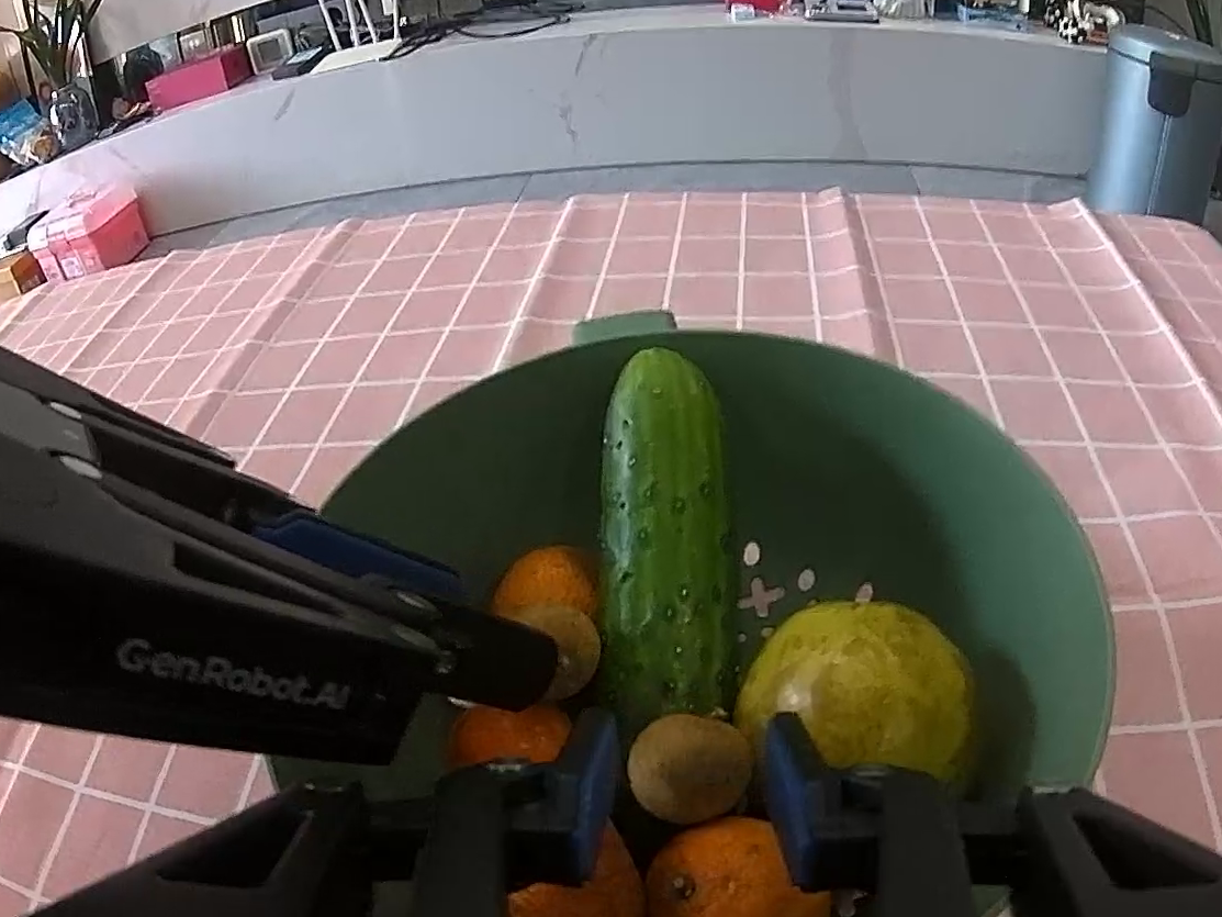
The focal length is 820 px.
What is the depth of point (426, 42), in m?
1.45
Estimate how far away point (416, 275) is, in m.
0.46
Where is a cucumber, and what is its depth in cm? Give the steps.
Location: (665, 495)
Edge pixels: (601, 545), (730, 545)
Apparent span = 730 − 601 = 129 px
Actual span ≈ 3.4 cm
Depth = focal length × actual span ÷ apparent span = 820 × 3.4 ÷ 129 = 21.6 cm
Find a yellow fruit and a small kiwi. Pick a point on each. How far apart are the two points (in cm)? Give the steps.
Yellow fruit: at (879, 689), depth ≈ 17.4 cm
Small kiwi: at (691, 768), depth ≈ 16.9 cm
Difference in the image plane ≈ 4.4 cm
Depth difference = 17.4 − 16.9 = 0.5 cm
Total distance = √(difference in the image plane² + depth difference²) = √(4.4² + 0.5²) = 4.4 cm
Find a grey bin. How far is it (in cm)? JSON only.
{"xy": [1166, 104], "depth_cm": 107.4}
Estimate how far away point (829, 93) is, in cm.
144.5
